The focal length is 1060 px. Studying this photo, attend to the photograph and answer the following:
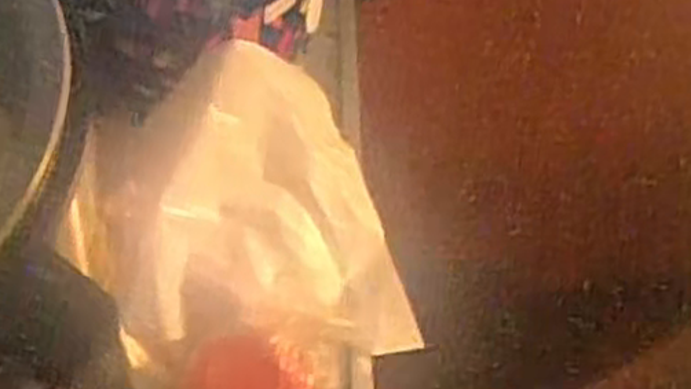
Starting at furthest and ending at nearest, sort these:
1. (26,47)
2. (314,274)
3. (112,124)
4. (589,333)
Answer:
(589,333), (314,274), (112,124), (26,47)

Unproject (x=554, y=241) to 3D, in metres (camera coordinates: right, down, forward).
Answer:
(0.362, 0.082, 1.895)

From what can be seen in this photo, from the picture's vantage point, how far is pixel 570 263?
191.9 centimetres

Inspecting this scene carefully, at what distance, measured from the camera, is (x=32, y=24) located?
0.586 metres

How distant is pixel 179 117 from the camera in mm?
751

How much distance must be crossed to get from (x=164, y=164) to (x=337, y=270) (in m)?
0.160

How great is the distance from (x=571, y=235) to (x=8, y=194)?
151.8 centimetres

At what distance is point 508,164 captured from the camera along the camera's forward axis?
1752mm

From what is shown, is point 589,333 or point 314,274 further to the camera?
point 589,333

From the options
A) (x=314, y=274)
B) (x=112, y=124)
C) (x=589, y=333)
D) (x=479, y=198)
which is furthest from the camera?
(x=589, y=333)

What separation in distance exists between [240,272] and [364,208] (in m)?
0.121

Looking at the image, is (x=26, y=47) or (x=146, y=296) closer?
(x=26, y=47)

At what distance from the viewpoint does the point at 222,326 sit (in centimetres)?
74.0

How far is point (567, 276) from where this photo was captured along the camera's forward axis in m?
1.904

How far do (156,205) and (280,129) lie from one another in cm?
12.6

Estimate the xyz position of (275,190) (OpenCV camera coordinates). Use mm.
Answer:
(-53, -3, 798)

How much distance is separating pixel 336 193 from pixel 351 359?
13.3 cm

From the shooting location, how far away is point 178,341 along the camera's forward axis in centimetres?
73.0

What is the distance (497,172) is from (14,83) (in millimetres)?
1253

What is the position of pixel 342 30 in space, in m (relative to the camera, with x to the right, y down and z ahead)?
(-0.004, -0.154, 1.003)

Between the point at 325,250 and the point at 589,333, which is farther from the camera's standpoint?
the point at 589,333

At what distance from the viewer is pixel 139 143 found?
2.377 ft

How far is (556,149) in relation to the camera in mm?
1836
